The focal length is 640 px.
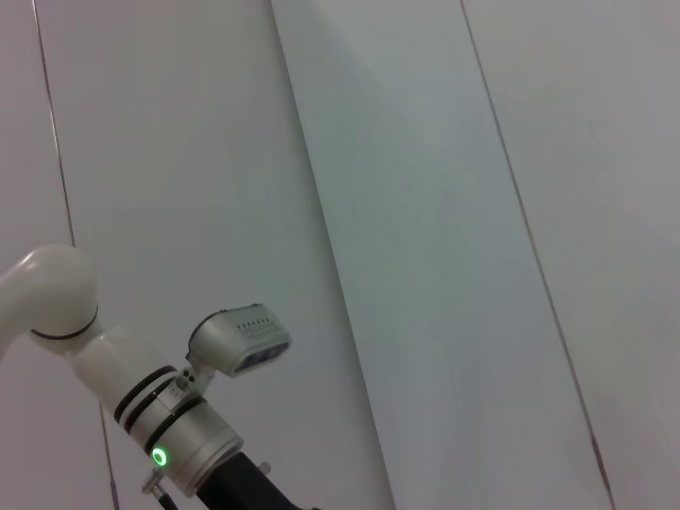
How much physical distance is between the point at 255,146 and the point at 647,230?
62.7cm

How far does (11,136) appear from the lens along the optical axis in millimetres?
853

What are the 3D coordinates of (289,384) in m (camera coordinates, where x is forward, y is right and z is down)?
(0.910, -0.082, 0.180)

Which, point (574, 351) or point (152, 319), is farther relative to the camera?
point (152, 319)

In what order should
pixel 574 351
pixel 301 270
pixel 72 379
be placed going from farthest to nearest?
1. pixel 301 270
2. pixel 72 379
3. pixel 574 351

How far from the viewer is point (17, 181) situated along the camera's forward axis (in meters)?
0.84

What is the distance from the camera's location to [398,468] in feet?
2.76

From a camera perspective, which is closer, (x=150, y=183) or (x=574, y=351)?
(x=574, y=351)

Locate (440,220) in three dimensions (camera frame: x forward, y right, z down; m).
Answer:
(0.716, 0.103, -0.041)

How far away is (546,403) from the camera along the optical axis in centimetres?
61.2

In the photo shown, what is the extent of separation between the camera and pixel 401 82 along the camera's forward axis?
2.445 ft

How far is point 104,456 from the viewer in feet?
2.59

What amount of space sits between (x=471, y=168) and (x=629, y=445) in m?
0.30

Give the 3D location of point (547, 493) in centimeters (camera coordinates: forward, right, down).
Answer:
(62.4, 19.2, 22.7)

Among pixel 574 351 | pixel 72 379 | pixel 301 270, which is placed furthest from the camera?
pixel 301 270

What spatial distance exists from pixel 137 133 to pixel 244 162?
0.15 metres

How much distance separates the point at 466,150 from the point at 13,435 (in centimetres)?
61.0

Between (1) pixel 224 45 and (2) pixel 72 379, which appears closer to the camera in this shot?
(2) pixel 72 379

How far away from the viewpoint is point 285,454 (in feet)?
2.90

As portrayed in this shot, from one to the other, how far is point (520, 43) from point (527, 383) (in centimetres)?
32.0

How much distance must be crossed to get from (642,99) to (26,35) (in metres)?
0.80

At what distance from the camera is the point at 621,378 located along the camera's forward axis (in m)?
0.54

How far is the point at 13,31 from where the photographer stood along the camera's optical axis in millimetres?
892
